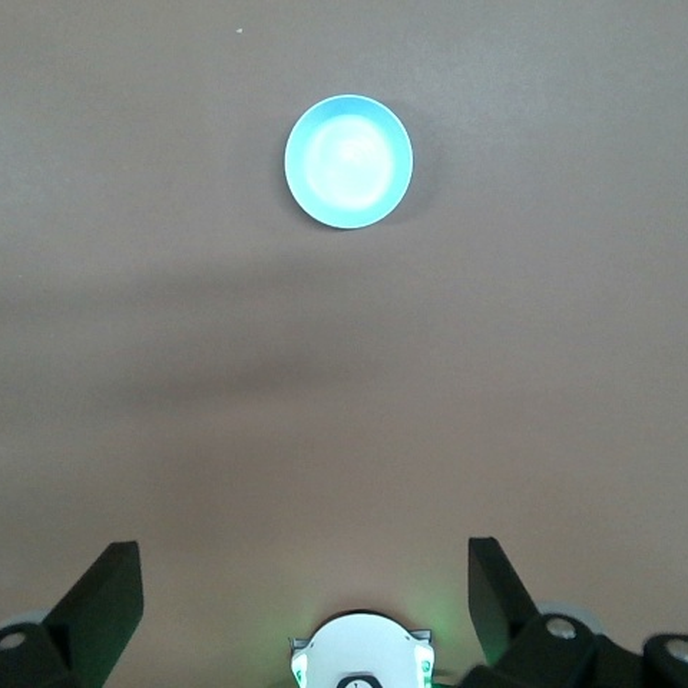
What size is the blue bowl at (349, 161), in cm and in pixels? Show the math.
Real size ≈ 12.3 cm
Edges: (349, 95), (349, 228)
Size in pixels = 228 − 95 = 133 px
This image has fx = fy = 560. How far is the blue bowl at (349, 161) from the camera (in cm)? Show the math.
Depth = focal length × real size ÷ size in pixels = 560 × 12.3 ÷ 133 = 51.8 cm
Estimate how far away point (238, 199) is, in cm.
56.9
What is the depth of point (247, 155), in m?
0.556
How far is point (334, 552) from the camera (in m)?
0.687
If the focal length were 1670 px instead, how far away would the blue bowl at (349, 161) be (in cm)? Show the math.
Depth = focal length × real size ÷ size in pixels = 1670 × 12.3 ÷ 133 = 154.4 cm
